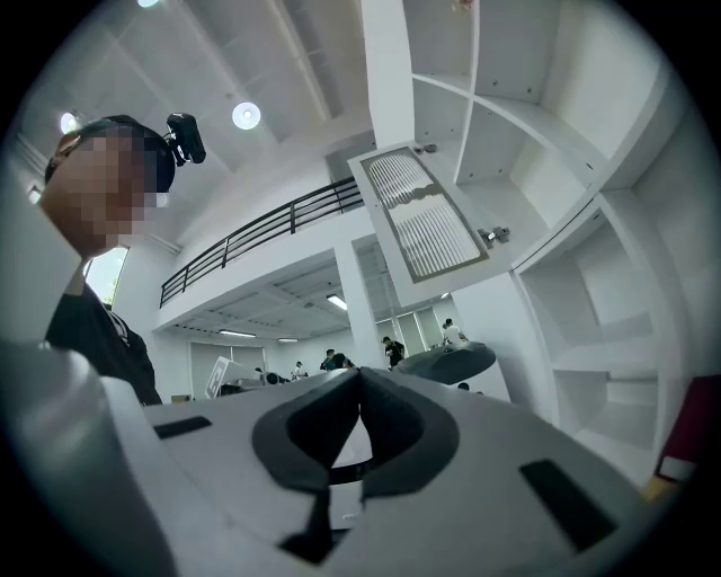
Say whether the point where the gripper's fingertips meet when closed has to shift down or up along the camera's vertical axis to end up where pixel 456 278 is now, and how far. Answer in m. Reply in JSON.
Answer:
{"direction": "up", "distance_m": 0.071}

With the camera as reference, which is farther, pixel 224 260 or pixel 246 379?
pixel 224 260

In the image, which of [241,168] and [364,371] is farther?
[241,168]

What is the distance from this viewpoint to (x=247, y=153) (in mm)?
3050

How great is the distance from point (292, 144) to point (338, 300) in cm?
365.7

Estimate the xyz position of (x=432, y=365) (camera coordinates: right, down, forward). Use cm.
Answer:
(31.8, 35.1, 68.2)

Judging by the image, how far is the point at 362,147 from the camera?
298.7cm

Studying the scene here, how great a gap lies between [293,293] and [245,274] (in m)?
1.272

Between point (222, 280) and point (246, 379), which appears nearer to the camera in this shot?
point (246, 379)

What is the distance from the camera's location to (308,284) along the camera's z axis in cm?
314.2

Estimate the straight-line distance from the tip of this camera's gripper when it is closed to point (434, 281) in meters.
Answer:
0.340

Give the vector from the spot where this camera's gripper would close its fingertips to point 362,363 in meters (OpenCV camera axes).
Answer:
(0.025, 0.620, 1.306)

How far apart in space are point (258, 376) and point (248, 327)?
528.5 cm

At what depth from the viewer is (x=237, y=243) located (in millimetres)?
2777

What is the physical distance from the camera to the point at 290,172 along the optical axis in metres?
3.098

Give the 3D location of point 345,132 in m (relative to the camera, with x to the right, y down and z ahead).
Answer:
(-0.307, -3.182, 2.801)

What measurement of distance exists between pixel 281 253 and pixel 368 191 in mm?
1878

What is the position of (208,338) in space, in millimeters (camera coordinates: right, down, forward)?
(-4578, 1582, 4040)

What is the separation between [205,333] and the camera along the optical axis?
3994mm

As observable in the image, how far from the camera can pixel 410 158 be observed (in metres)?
0.538

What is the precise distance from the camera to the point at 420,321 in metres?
5.552

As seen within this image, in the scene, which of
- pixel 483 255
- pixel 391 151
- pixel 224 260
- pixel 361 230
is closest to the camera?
pixel 483 255

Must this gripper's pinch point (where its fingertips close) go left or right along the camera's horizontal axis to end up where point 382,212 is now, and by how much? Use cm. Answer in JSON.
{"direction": "right", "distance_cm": 7.4}

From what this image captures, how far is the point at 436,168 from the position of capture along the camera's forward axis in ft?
1.619

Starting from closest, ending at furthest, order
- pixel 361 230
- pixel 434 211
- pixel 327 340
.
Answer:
pixel 434 211, pixel 361 230, pixel 327 340

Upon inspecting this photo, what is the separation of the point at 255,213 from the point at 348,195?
2.048 meters

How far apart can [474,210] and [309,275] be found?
8.917 feet
